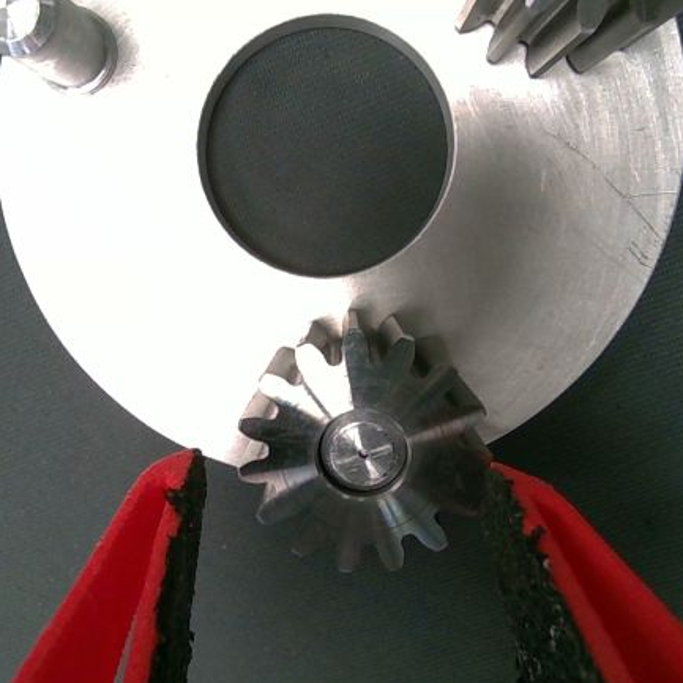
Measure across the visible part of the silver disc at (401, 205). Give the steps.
Real size ≈ 13.2 cm
Endpoints: (3, 205), (674, 205)
Size in pixels = 674 − 3 = 671 px
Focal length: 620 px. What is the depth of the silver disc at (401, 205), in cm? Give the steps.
Depth = focal length × real size / size in pixels = 620 × 13.2 / 671 = 12.2 cm
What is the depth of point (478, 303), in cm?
12.0
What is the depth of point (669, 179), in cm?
11.4
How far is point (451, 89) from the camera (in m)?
0.116
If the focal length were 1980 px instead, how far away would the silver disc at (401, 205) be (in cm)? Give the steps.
Depth = focal length × real size / size in pixels = 1980 × 13.2 / 671 = 39.0 cm
